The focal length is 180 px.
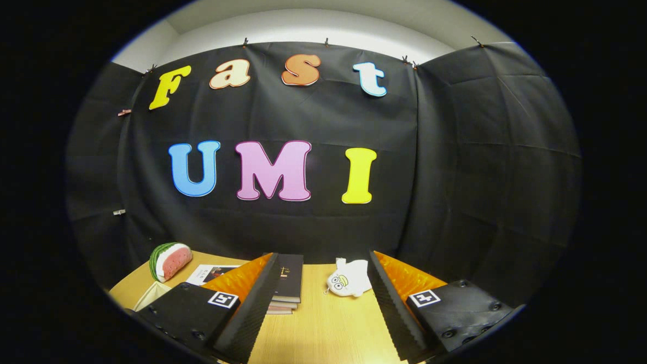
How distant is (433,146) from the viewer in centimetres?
89.9

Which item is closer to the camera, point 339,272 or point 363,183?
point 339,272

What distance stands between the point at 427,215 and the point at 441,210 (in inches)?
3.56

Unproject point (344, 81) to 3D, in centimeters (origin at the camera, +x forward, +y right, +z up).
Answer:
(83.2, 11.1, 63.2)

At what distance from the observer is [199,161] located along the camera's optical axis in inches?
28.49

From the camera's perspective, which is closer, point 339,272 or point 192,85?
point 339,272

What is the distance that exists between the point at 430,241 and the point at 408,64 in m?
1.387

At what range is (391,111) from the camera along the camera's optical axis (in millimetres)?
898

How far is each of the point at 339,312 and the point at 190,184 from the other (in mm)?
900

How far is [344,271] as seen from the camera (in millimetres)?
533

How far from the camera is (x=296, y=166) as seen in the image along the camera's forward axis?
0.810 metres

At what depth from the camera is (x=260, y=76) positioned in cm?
73.6

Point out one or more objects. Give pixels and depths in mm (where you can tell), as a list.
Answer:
- cloth wall (322, 221): 851 mm
- small white plush toy (348, 279): 503 mm
- table (322, 330)
- watermelon-slice toy (170, 259)
- flat printed sheet (209, 272): 498 mm

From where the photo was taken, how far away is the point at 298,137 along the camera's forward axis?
2.649ft

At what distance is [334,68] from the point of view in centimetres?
81.5

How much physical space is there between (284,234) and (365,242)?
0.432 m

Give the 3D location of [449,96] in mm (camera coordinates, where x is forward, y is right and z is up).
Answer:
(768, 769, 610)
